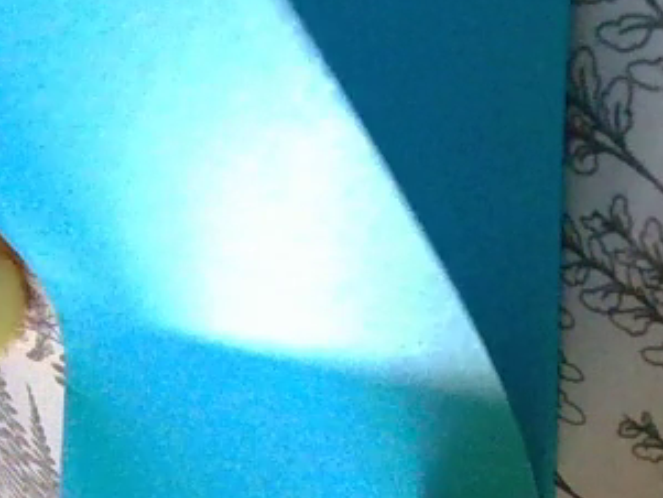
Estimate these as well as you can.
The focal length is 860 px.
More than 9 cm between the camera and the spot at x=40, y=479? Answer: Yes.
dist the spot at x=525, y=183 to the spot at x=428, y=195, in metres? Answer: 0.008
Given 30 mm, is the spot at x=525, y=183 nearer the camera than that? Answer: No.
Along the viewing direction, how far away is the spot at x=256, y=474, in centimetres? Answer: 11.2
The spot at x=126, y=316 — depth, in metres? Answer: 0.116
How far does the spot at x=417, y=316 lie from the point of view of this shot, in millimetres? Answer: 74
